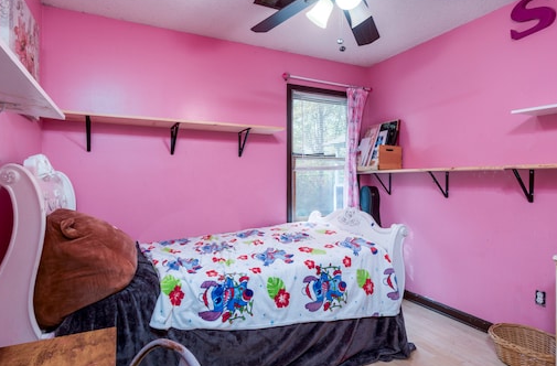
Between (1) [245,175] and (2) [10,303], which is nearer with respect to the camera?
(2) [10,303]

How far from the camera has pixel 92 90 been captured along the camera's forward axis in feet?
7.35

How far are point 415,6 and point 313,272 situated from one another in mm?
2106

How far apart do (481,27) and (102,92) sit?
3.08m

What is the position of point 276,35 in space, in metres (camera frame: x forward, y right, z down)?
(2.72, -0.03, -1.34)

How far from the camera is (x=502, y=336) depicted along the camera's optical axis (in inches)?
90.6

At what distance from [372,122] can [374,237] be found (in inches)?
67.7

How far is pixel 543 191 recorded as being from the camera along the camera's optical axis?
2246 mm

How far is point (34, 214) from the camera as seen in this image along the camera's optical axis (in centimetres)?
122

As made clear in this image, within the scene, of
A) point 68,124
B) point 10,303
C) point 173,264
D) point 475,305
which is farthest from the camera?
point 475,305

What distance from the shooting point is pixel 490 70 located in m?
2.51

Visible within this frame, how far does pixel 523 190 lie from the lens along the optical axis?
7.62 ft

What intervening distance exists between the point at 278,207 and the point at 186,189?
0.95 metres

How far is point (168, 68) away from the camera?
252cm

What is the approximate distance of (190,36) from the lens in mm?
2617

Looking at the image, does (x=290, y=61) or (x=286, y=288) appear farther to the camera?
(x=290, y=61)

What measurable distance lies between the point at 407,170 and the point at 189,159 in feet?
6.42

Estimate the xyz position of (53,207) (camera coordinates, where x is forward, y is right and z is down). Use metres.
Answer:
(1.54, -1.22, 0.13)

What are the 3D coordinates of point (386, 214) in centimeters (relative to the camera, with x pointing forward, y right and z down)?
(341, 117, 34)

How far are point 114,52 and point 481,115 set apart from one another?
3013 mm

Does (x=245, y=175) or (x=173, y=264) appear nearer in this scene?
(x=173, y=264)

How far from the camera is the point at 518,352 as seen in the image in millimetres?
1987

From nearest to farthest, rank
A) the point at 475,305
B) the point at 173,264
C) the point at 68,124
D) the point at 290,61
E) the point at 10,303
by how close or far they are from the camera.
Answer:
the point at 10,303
the point at 173,264
the point at 68,124
the point at 475,305
the point at 290,61
